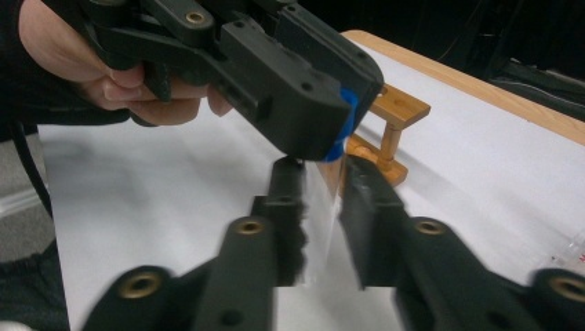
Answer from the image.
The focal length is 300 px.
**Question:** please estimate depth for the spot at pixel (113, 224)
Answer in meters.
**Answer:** 0.261 meters

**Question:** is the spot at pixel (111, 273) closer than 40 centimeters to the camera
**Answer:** Yes

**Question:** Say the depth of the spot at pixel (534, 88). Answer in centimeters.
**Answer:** 162.9 centimeters

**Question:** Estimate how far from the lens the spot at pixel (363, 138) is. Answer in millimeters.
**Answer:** 348 millimeters

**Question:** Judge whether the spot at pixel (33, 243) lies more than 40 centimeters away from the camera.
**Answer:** Yes

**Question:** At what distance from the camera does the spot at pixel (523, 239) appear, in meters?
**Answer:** 0.248 meters

